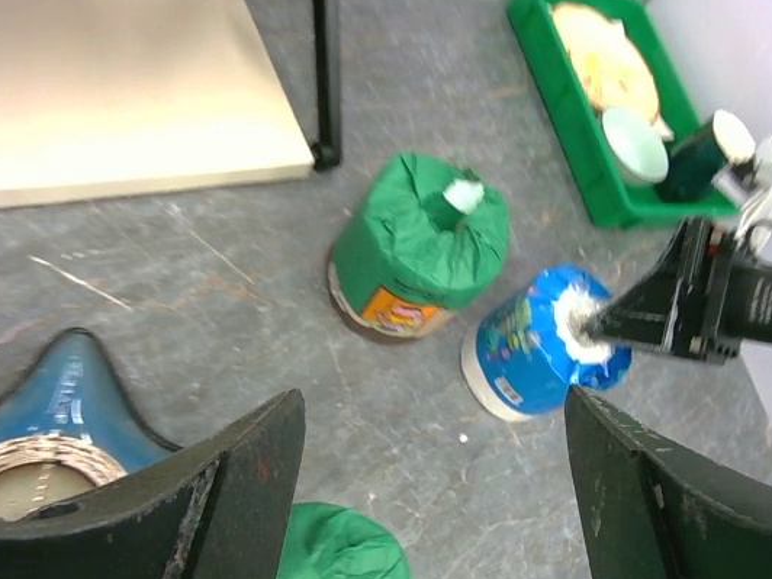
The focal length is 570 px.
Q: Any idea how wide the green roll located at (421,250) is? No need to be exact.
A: 0.10 metres.
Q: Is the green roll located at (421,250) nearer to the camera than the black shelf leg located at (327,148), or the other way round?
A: The green roll.
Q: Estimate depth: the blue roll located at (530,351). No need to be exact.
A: 0.43 metres.
